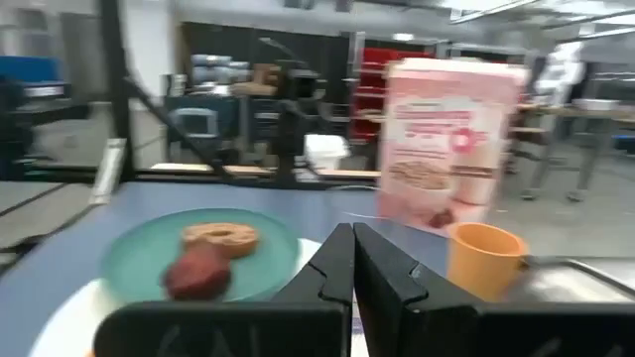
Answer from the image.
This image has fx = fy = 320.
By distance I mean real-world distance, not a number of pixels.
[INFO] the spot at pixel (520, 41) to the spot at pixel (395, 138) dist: 16.5 feet.
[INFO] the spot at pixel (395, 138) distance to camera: 1.9 feet.
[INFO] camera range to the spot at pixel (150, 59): 14.2 feet.
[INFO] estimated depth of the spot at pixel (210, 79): 8.8 feet.
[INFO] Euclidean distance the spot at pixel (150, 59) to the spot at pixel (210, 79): 7.5 feet.
